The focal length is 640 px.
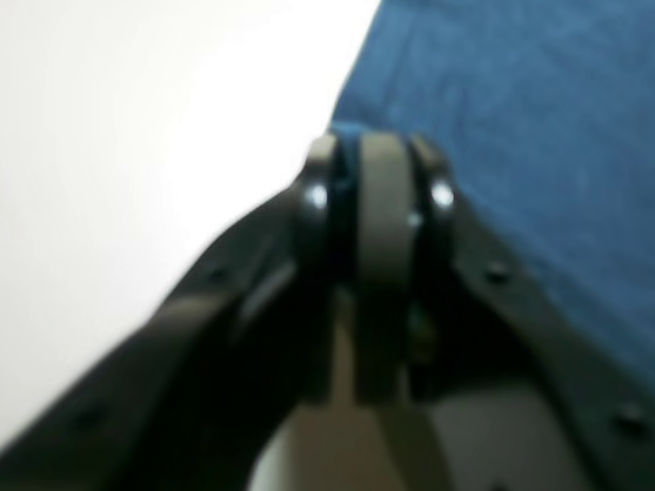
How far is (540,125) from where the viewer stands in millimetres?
282

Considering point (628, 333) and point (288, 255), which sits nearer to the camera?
point (288, 255)

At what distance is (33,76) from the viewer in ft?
0.91

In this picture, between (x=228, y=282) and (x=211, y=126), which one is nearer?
(x=228, y=282)

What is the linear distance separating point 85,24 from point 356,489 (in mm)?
230

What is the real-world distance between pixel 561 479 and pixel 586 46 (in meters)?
0.28

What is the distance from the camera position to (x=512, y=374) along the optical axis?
77 mm

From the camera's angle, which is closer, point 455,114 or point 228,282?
point 228,282

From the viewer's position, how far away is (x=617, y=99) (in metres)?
0.29

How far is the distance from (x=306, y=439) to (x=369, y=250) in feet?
0.51

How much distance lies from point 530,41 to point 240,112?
14.2cm

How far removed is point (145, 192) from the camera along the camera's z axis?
26.1 cm

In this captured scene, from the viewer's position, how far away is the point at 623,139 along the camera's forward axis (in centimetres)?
28.2

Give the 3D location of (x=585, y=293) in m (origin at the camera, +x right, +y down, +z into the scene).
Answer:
(0.106, 0.019, 0.258)

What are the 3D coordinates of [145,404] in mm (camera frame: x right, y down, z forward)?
(-18, 16, 64)

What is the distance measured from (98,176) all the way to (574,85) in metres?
0.21

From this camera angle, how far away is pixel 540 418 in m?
0.07

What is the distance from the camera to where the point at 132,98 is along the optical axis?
10.90 inches

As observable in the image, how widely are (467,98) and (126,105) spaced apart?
150 millimetres

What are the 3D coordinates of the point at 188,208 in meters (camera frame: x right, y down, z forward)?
(-0.055, -0.015, 0.260)

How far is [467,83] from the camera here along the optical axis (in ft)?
0.94
